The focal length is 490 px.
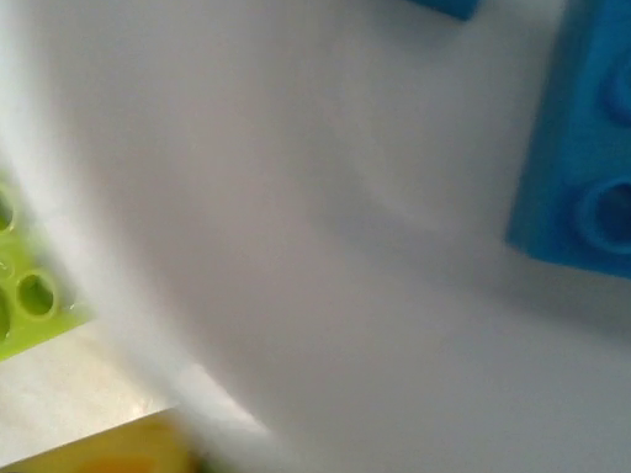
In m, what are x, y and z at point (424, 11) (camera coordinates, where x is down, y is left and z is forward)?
(-0.038, -0.018, 0.083)

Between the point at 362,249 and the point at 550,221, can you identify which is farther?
the point at 362,249

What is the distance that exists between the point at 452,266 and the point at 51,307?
2.80 inches

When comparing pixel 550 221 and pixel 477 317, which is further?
pixel 477 317

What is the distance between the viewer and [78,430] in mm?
107

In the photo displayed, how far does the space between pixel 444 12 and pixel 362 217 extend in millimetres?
37

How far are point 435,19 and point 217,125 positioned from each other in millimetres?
43

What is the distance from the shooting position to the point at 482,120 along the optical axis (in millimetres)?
84

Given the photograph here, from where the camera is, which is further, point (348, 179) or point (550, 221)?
point (348, 179)

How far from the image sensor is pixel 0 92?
0.101 metres

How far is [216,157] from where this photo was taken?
93 millimetres

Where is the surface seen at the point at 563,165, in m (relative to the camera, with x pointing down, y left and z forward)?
(-0.010, -0.033, 0.067)

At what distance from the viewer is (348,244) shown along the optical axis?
9.1 centimetres

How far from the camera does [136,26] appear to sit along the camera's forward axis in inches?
3.66

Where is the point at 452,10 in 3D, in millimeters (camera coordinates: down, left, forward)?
(-37, -22, 80)

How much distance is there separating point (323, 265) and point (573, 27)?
54 millimetres

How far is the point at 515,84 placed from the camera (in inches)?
3.24

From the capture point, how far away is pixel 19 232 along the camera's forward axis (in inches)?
3.17

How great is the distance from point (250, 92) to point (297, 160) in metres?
0.016

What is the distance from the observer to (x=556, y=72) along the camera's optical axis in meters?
0.077
